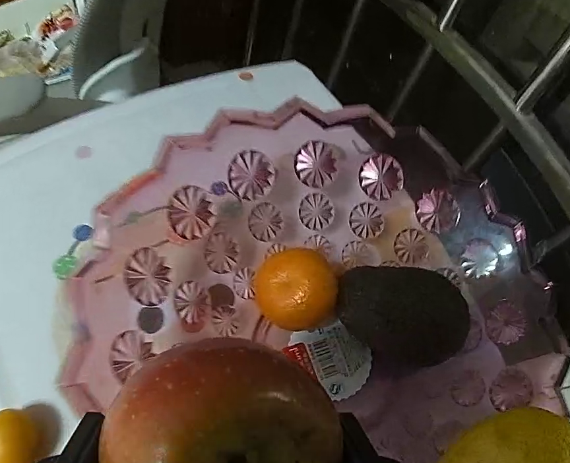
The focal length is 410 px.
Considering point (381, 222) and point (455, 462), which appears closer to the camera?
point (455, 462)

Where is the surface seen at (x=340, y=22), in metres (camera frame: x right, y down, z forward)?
(0.085, -0.289, 0.505)

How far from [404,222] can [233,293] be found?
121 mm

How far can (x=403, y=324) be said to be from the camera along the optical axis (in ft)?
0.664

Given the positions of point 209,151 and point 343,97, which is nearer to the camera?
point 209,151

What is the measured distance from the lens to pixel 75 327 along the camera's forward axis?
14.7cm

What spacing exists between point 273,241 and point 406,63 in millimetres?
323

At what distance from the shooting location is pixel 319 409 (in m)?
0.086

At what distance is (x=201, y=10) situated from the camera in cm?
72.8

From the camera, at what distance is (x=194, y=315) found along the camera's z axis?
0.685ft

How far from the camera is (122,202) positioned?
18.1 cm

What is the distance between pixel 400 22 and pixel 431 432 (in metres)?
0.416

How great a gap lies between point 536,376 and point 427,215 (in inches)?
4.84

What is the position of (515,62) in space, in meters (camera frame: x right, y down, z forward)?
(0.227, -0.174, 0.326)

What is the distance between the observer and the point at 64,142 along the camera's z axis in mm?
274

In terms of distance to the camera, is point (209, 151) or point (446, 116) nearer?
point (209, 151)

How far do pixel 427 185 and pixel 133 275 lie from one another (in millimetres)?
188

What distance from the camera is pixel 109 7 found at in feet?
1.102

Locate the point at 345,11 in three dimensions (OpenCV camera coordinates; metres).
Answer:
(0.091, -0.297, 0.485)

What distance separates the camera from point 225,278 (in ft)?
0.752

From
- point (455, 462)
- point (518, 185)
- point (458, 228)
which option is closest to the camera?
point (455, 462)

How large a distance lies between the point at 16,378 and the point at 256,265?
16.0 cm

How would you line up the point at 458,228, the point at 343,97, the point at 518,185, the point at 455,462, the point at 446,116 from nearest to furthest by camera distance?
1. the point at 455,462
2. the point at 458,228
3. the point at 518,185
4. the point at 446,116
5. the point at 343,97
